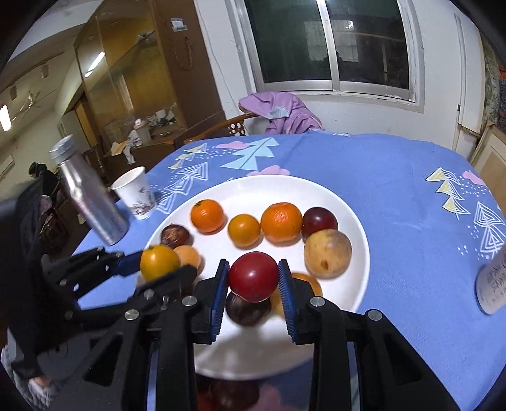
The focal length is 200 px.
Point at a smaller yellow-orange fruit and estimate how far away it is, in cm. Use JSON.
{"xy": [243, 230], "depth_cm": 21.1}
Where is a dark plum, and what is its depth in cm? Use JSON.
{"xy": [319, 221], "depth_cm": 18.9}
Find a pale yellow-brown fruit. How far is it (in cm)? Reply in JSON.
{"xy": [327, 253], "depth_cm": 15.6}
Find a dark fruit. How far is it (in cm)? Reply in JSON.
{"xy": [248, 311], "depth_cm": 14.7}
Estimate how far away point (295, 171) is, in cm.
33.1
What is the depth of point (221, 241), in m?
0.247
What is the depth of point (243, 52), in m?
0.981
